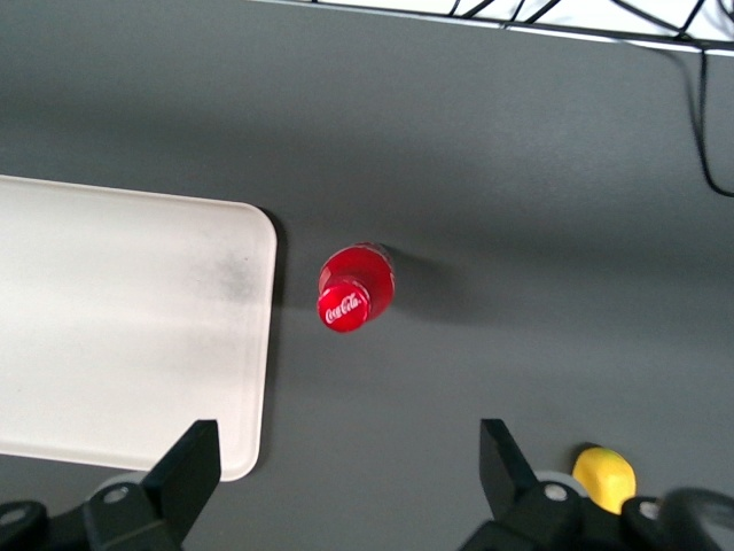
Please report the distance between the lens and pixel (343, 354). 0.418 meters from the camera.
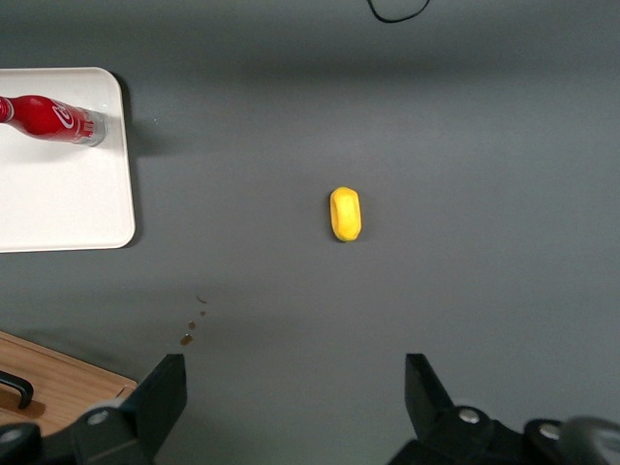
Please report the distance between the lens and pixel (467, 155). 0.590 meters from the camera.
